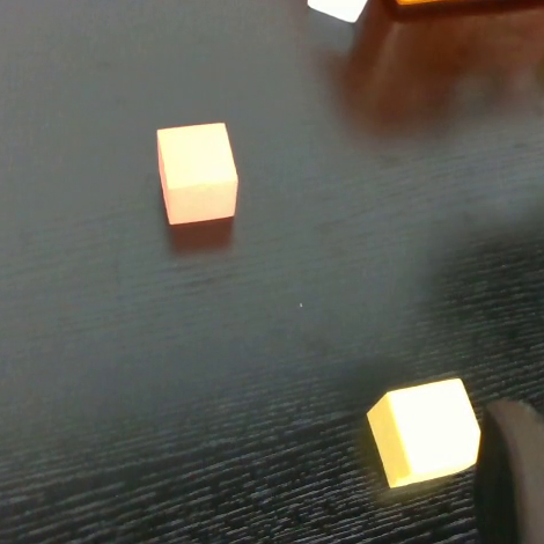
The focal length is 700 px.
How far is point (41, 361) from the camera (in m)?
0.341
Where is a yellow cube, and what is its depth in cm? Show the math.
Pixel: (423, 432)
Edge pixels: (414, 386), (437, 478)
Apparent size = √((437 - 414)² + (478 - 386)²) = 95 px
Physical size ≈ 4.1 cm
Depth = focal length × physical size / apparent size = 700 × 4.1 / 95 = 30.2 cm
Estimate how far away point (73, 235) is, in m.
0.376
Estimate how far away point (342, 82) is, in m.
0.449
